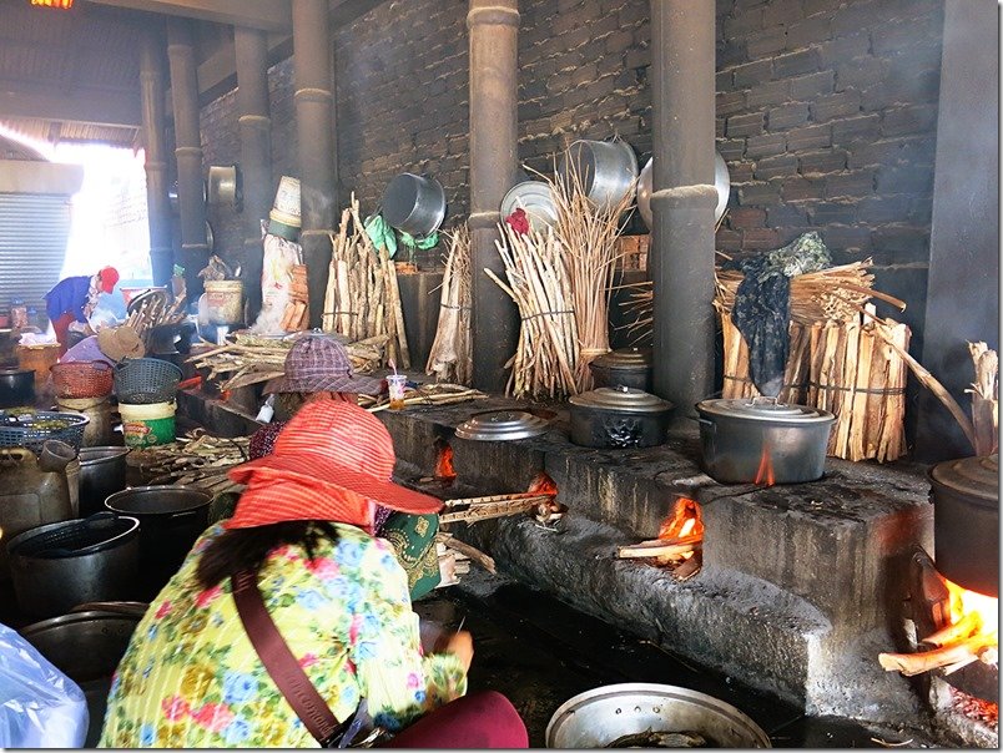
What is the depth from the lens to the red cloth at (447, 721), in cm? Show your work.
Opposite edges: (378, 745), (529, 744)
Physical span across the line of sight ≈ 36.8 cm
Span in pixels = √((529 − 378)² + (745 − 744)²) = 151 px
Focal length ≈ 750 px
Distance = focal length × physical span / span in pixels = 750 × 36.8 / 151 = 182.8 cm
